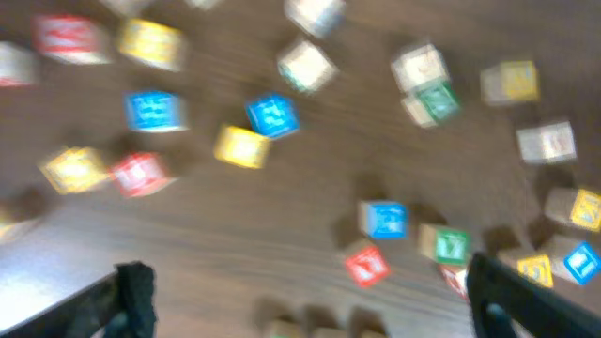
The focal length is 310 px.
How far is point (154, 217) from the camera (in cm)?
29.6
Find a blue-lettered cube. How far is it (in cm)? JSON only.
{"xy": [272, 113], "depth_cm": 27.0}
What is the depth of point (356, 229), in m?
0.308
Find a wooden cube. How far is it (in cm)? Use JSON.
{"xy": [443, 243], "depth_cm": 28.2}
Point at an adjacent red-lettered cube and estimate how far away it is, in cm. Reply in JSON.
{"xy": [366, 264], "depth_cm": 27.8}
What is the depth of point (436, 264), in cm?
31.3
